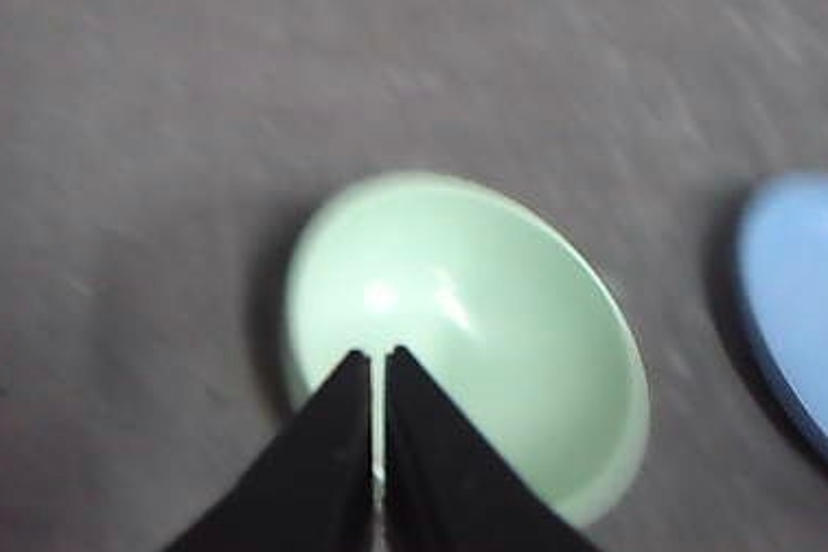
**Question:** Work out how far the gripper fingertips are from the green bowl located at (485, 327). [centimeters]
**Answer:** 29

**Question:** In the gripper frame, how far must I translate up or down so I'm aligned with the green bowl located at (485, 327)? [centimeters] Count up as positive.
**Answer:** -14

